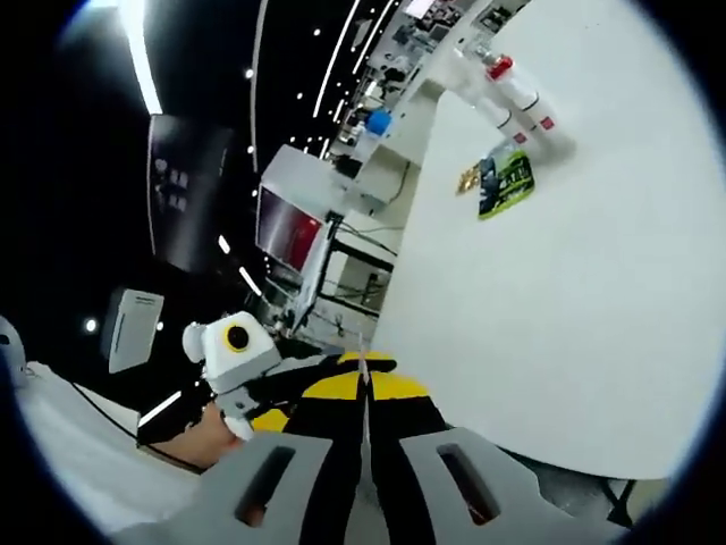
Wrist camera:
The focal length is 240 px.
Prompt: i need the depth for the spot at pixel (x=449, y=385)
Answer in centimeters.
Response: 26.0 centimeters

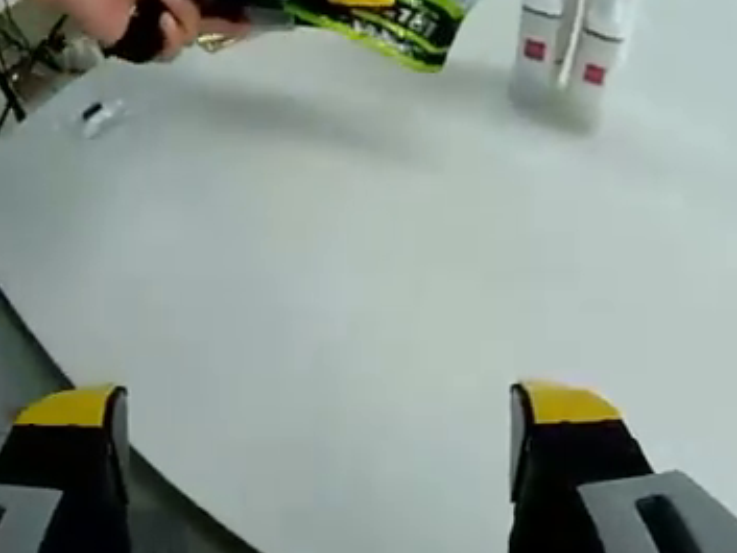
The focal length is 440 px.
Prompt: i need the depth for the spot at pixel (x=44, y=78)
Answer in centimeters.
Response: 155.3 centimeters

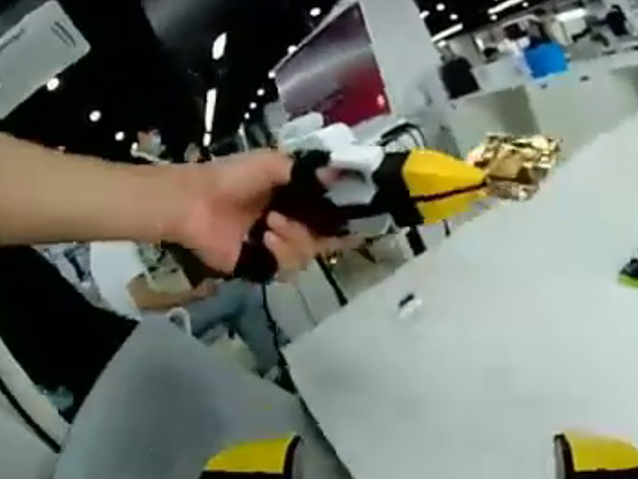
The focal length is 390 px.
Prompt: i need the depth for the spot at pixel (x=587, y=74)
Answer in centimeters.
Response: 204.4 centimeters

